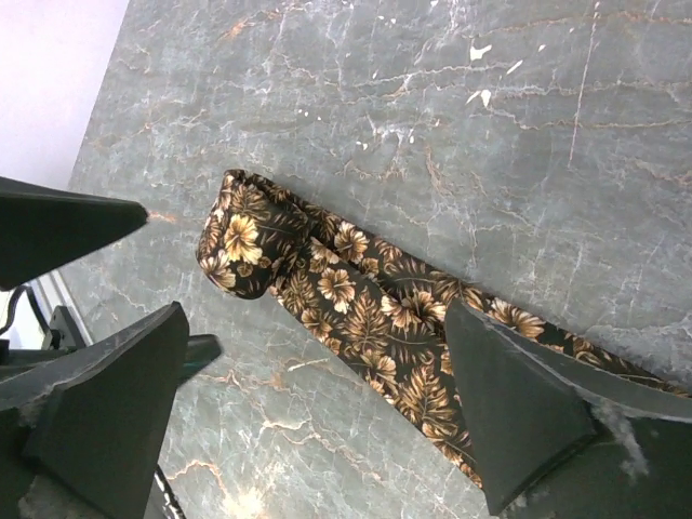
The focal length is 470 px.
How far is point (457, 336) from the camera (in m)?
0.14
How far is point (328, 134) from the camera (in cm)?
29.2
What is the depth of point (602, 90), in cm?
18.8
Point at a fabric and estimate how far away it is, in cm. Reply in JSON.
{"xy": [364, 294], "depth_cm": 24.3}
